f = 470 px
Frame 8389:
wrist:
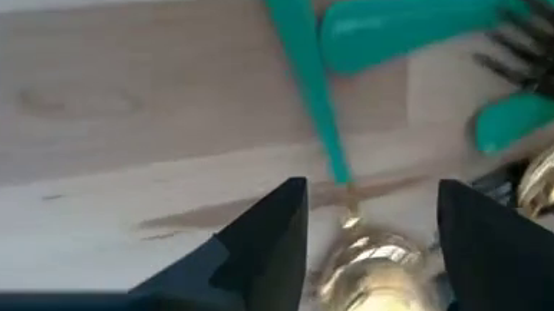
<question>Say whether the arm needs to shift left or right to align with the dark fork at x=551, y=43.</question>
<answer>Right</answer>
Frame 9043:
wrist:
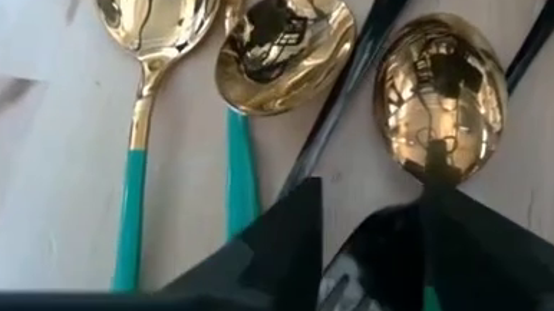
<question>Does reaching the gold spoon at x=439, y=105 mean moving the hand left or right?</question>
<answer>Right</answer>
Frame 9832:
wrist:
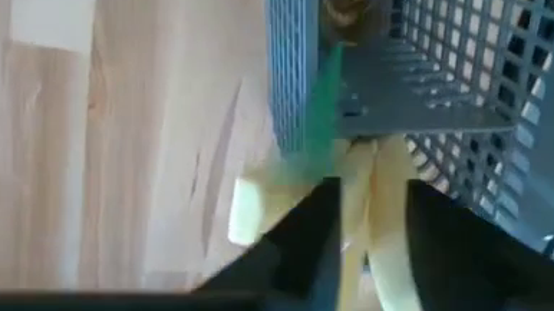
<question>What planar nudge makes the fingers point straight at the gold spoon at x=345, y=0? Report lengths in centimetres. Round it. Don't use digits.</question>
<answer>Left by zero centimetres, up by two centimetres</answer>
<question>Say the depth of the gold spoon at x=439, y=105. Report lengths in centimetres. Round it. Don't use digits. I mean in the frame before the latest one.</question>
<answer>Eleven centimetres</answer>
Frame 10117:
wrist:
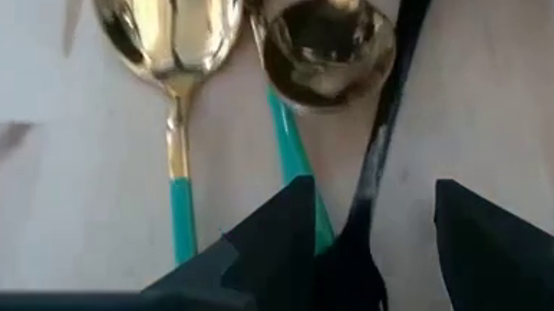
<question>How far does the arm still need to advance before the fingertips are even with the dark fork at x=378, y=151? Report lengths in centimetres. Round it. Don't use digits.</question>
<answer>Two centimetres</answer>
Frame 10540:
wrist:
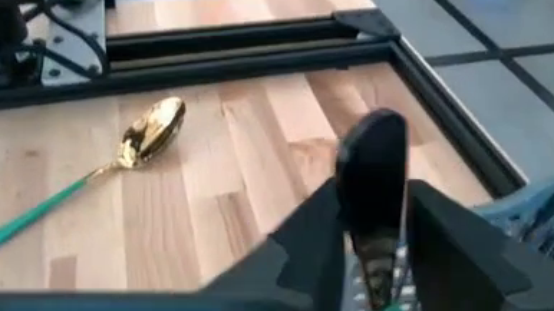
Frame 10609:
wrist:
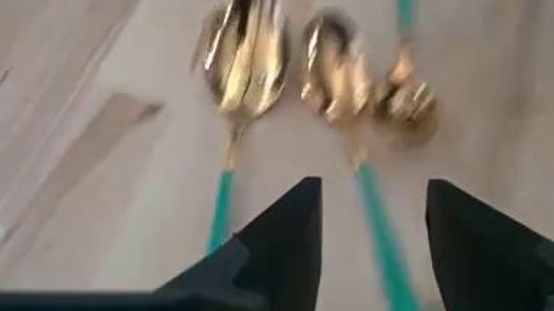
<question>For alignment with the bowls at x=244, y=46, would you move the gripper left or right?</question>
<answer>Left</answer>
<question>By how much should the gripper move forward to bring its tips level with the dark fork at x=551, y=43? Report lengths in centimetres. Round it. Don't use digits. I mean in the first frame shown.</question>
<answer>Four centimetres</answer>
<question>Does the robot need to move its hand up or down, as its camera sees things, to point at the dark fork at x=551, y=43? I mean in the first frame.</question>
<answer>Up</answer>
